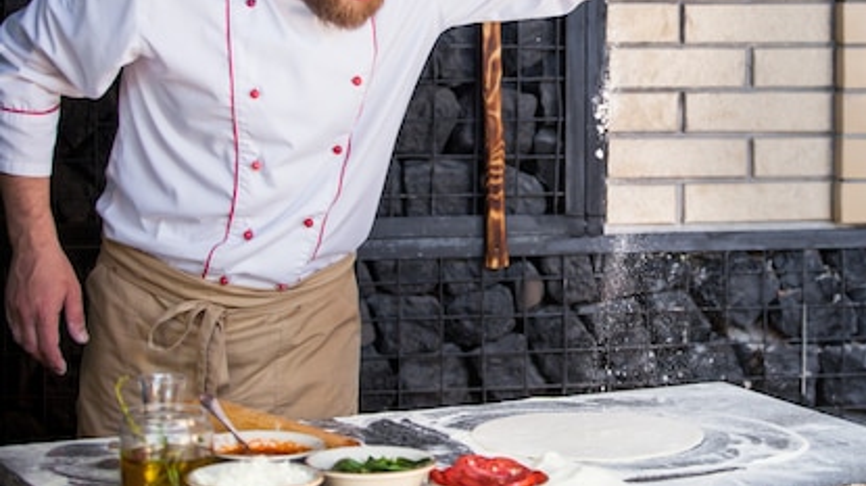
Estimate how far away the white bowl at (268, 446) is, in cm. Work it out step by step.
Edge pixels: (212, 444), (324, 445)
Physical span ≈ 18.0 cm
Span in pixels = sqrt((324 - 212)^2 + (445 - 444)^2) = 112 px
Focal length ≈ 2090 px
Distance = focal length * physical span / span in pixels = 2090 * 18.0 / 112 = 335.9 cm
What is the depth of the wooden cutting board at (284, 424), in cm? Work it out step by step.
Edge pixels: (219, 407), (358, 443)
Physical span ≈ 24.6 cm
Span in pixels = sqrt((358 - 219)^2 + (443 - 407)^2) = 144 px
Distance = focal length * physical span / span in pixels = 2090 * 24.6 / 144 = 357.0 cm
